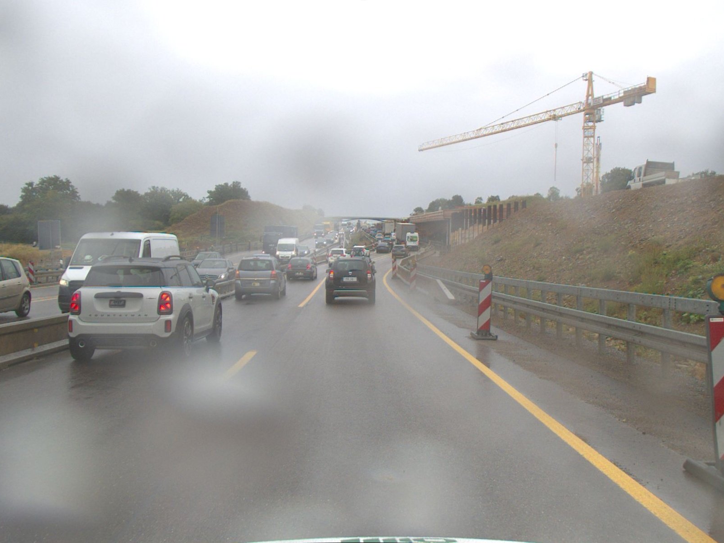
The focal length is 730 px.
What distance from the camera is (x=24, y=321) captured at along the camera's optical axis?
1036 centimetres

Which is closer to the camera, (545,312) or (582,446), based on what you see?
(582,446)

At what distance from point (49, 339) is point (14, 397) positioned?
2.01 metres

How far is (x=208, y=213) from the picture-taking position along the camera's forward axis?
10.7m

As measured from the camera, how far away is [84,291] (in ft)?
34.7

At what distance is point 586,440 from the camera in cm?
643

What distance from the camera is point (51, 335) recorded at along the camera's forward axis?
10454 mm

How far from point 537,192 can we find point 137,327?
28.6 feet

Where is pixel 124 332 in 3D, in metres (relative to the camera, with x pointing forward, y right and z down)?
(10.40, -3.38, 0.83)

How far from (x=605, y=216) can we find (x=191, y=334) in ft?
101

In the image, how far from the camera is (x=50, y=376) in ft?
33.7

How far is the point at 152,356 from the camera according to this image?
34.5 feet

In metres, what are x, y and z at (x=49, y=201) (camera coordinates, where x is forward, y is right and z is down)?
(10.33, -4.43, -0.95)

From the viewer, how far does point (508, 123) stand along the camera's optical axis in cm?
1518

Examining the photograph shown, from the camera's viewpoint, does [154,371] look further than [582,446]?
Yes

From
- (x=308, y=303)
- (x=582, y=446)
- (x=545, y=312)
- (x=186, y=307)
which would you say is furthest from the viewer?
(x=308, y=303)

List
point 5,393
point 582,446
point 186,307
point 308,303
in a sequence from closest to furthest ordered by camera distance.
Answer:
point 582,446 → point 5,393 → point 186,307 → point 308,303

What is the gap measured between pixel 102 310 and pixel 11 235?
1.61m

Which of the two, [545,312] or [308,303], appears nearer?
[545,312]

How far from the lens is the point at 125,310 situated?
411 inches

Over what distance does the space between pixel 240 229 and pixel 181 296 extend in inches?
664

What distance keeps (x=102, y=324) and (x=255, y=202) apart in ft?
56.6

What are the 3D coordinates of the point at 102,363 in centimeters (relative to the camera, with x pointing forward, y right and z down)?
(1039, -368, 125)
